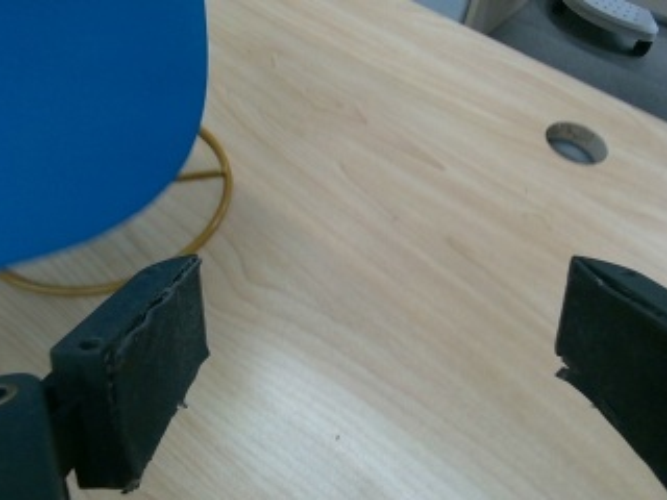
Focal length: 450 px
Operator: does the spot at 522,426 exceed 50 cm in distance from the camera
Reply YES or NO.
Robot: NO
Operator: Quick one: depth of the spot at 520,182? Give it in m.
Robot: About 0.32 m
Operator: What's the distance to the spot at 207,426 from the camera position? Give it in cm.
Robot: About 21 cm
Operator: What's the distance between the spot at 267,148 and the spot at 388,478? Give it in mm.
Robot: About 222 mm
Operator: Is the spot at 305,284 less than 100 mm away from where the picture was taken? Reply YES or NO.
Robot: NO
